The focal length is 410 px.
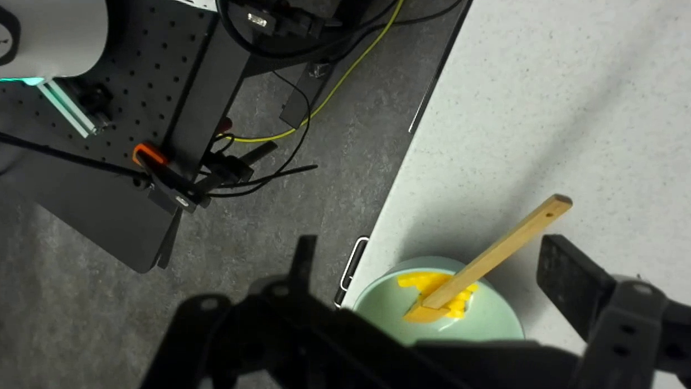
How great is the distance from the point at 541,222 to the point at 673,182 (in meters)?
0.239

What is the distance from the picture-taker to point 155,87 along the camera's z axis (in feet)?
1.482

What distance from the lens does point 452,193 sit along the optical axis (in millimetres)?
437

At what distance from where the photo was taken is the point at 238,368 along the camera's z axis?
0.113m

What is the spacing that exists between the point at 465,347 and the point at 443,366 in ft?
0.057

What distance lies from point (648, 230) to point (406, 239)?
0.790 ft

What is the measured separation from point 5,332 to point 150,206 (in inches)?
88.86

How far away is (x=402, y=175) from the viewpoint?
44.2 centimetres

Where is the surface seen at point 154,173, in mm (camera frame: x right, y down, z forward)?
(-217, -23, 467)

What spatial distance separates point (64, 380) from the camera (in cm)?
214.0

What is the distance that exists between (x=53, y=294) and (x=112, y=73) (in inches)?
74.66

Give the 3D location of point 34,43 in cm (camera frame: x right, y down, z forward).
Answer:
(-27.0, -13.2, 35.8)

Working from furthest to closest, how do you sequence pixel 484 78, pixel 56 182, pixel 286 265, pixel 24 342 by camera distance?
pixel 24 342, pixel 286 265, pixel 56 182, pixel 484 78

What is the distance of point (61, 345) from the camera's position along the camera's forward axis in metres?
2.032

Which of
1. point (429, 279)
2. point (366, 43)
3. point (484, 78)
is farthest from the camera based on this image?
point (366, 43)

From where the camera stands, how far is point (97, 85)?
1.534 feet

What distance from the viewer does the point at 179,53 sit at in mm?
431

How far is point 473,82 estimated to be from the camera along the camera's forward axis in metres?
0.393

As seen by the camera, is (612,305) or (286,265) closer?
(612,305)

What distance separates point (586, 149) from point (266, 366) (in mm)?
388

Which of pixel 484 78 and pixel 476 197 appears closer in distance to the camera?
pixel 484 78

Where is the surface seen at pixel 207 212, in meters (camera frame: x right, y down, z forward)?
(-0.520, 0.070, 1.549)

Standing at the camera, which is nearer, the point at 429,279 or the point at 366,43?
the point at 429,279
